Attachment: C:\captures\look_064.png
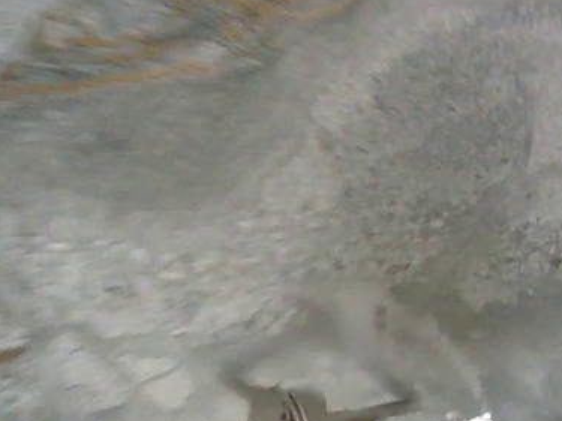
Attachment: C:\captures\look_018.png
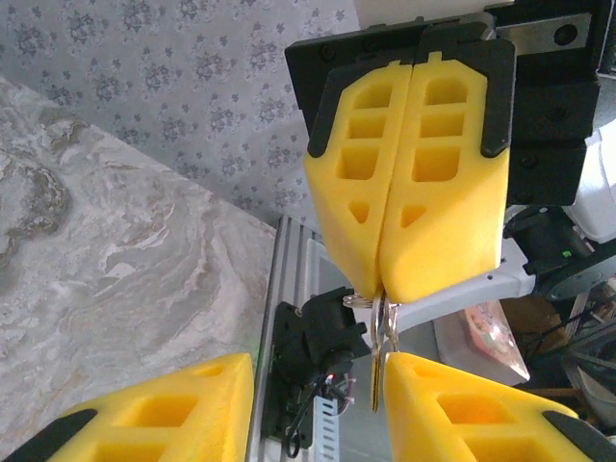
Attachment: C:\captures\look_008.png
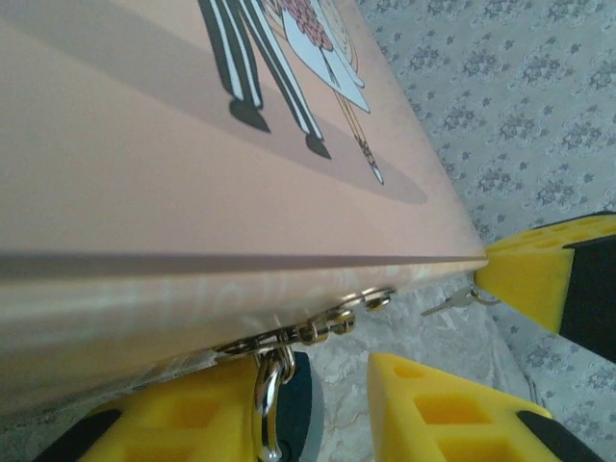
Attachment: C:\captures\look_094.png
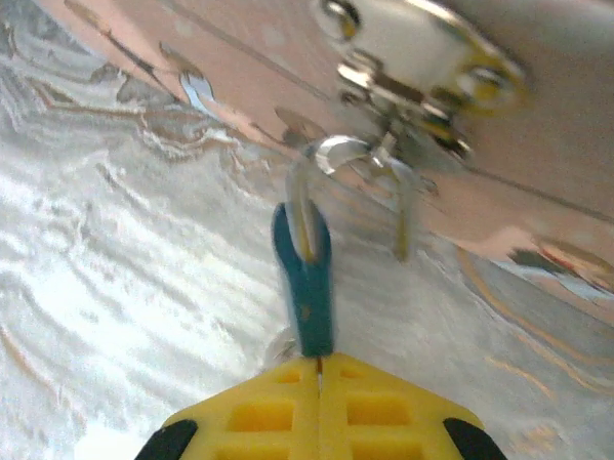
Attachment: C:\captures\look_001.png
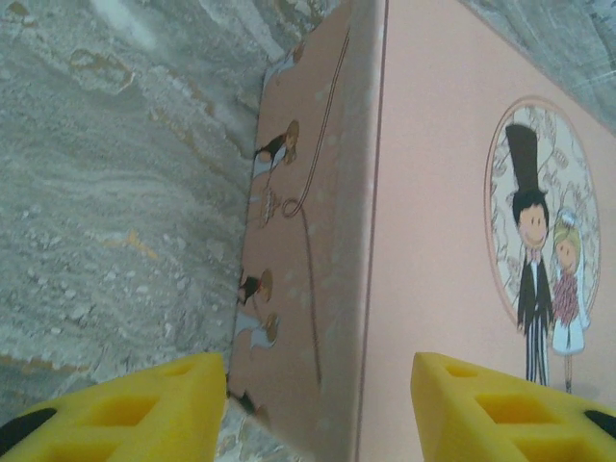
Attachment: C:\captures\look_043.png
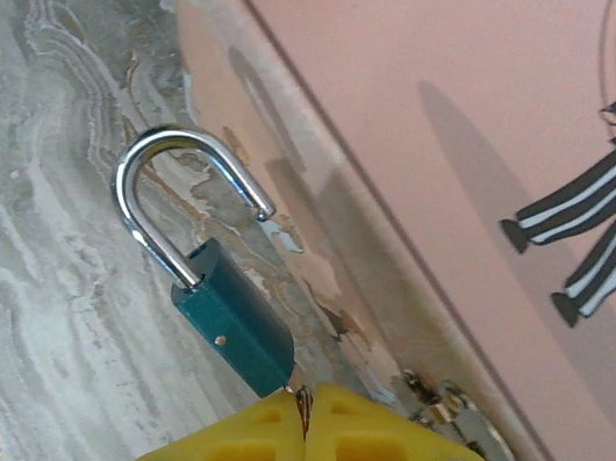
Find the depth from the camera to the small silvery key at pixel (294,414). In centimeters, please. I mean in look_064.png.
11.7cm

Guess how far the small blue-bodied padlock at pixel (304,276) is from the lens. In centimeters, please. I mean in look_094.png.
9.9cm

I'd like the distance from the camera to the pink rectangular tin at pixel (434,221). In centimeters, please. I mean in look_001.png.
12.4cm

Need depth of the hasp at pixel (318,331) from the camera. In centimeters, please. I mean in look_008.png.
7.4cm

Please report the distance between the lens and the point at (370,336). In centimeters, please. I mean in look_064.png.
11.2cm

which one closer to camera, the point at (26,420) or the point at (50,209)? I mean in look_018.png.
the point at (26,420)

